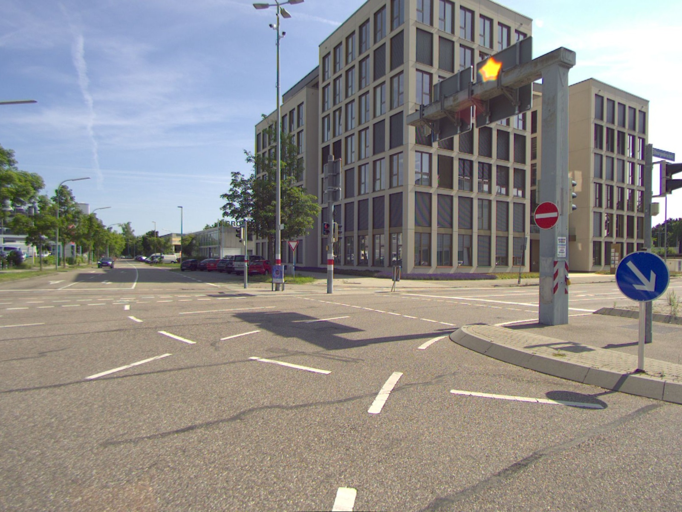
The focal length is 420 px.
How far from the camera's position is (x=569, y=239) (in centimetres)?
5359

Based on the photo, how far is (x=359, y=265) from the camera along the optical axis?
4323 cm

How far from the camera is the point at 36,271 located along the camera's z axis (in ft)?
102

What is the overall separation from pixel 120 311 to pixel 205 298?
13.3 ft

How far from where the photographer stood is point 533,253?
174 ft

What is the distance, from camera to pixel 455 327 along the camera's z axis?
762 cm

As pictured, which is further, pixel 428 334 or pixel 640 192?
pixel 640 192

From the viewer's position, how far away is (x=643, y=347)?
22.6 ft

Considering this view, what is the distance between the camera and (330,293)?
17.6 m

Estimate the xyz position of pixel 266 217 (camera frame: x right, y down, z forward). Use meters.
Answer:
(-5.85, -2.89, 32.85)

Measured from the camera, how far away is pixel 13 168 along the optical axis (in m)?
25.8

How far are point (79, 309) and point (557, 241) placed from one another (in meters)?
11.9

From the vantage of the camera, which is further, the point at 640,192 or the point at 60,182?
the point at 640,192

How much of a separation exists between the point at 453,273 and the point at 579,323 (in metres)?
25.8

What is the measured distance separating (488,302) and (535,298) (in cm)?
306

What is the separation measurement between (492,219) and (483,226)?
1315 mm

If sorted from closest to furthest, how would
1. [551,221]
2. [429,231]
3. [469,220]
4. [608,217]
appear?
1. [551,221]
2. [429,231]
3. [469,220]
4. [608,217]

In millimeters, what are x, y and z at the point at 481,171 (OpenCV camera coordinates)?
(14162, -8176, 42210)

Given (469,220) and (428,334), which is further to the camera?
(469,220)

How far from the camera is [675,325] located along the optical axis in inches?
354

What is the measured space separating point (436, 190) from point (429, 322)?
104ft

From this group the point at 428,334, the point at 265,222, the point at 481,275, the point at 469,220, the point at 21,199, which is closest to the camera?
the point at 428,334

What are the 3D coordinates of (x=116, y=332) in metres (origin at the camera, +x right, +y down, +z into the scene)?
(-4.03, 1.32, 7.56)
